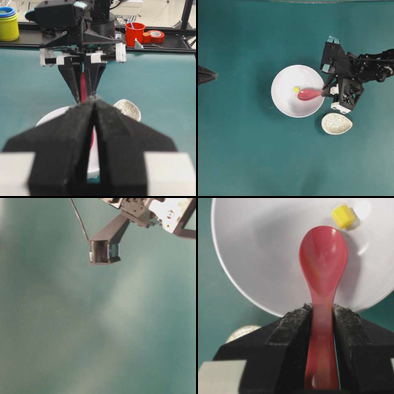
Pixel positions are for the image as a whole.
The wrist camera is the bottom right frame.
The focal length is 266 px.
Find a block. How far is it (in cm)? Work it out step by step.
Location: (343, 216)
Edge pixels: (336, 207), (350, 225)
Size in pixels = sqrt((350 - 336)**2 + (225 - 207)**2) = 23 px
Real size ~ 1.7 cm
Depth = focal length * real size / size in pixels = 266 * 1.7 / 23 = 19.7 cm
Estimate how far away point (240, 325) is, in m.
0.266
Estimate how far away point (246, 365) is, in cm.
7.7
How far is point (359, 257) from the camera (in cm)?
20.6
